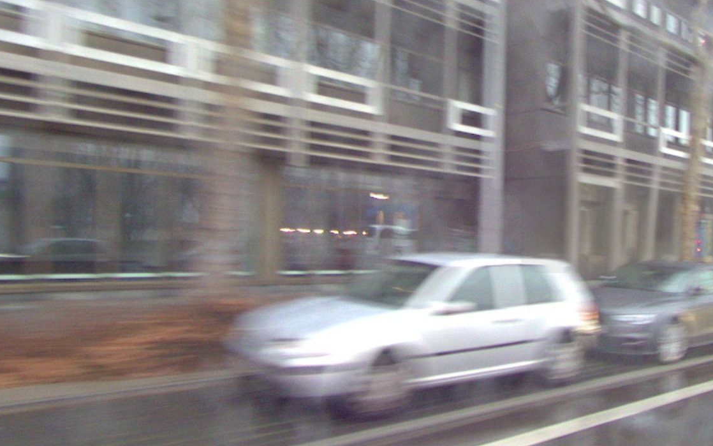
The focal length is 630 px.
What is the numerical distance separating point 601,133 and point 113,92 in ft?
42.9

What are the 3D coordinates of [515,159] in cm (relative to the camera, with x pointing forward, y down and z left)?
(1896, -188, -487)

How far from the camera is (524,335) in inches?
257

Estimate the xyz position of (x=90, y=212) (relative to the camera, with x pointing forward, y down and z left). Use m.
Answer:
(26.05, -0.34, 10.27)

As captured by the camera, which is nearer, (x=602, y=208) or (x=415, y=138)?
(x=415, y=138)

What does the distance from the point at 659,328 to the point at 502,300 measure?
120 inches

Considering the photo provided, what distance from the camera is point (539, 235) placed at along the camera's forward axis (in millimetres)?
18185

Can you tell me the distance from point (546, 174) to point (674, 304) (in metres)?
10.4

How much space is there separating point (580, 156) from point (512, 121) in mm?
2529

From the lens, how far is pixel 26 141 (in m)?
13.5

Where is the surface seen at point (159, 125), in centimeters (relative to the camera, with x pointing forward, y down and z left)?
(1434, -202, 420)

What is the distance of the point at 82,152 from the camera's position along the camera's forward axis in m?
14.1

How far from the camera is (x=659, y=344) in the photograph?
821 centimetres

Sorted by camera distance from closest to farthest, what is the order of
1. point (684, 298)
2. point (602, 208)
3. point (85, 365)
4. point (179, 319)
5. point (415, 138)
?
point (85, 365)
point (179, 319)
point (684, 298)
point (415, 138)
point (602, 208)

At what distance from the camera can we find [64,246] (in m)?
25.5

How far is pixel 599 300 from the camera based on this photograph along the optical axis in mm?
8689

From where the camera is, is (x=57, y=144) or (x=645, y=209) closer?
(x=57, y=144)

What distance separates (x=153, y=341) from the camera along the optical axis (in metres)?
7.10

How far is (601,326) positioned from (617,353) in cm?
64

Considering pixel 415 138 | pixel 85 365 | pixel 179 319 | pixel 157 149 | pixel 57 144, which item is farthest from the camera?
pixel 415 138

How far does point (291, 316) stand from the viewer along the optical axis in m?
6.04

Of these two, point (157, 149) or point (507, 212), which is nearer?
point (157, 149)

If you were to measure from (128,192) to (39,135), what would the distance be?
14.2 metres
